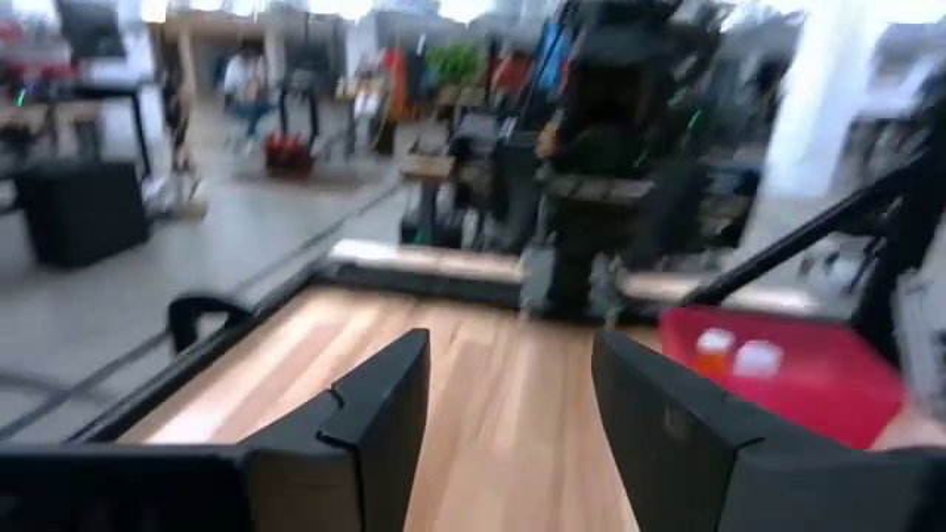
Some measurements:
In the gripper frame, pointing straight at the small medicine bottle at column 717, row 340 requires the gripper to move down.
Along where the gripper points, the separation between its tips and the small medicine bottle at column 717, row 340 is 0.326 meters.
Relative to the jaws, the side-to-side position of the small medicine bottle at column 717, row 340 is 0.228 meters right.
